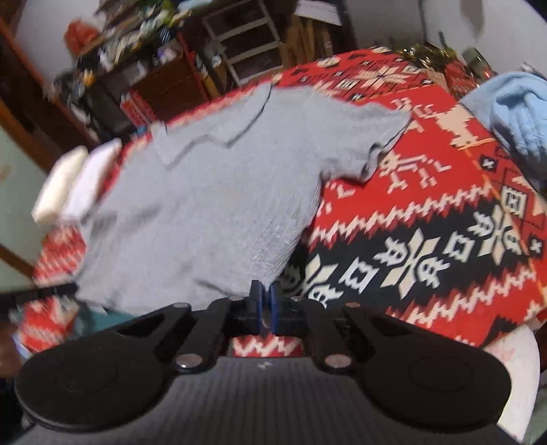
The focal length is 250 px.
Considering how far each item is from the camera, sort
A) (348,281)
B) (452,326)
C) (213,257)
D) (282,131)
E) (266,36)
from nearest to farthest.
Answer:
(452,326), (348,281), (213,257), (282,131), (266,36)

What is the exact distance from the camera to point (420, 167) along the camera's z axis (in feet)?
0.742

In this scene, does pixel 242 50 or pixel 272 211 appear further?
pixel 242 50

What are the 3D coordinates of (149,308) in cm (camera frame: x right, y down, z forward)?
(-13.1, 9.3, 25.6)

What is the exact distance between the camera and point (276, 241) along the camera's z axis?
0.794ft

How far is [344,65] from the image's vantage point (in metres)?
0.407

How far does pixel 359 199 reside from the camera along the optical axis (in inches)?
9.34

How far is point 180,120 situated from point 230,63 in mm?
1471

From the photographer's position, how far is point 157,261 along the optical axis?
11.53 inches

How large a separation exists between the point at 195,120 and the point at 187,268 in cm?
33.1

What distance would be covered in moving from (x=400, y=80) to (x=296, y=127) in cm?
20.3

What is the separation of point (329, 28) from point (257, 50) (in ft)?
1.908

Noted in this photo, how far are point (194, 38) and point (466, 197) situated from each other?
5.717 ft

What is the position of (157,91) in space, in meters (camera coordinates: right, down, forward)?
(-0.813, -1.017, 1.605)

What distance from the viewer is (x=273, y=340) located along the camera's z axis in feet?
0.640

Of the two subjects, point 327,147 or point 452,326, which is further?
point 327,147

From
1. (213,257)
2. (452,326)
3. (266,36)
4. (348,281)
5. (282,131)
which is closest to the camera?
(452,326)

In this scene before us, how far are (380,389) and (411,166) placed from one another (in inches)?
9.80

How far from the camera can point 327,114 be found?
1.065 ft

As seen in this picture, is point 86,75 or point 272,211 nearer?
point 272,211

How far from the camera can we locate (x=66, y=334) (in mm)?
297

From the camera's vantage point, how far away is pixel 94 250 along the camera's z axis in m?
0.374

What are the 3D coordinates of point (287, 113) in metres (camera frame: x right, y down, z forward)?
(0.034, -0.175, 0.364)
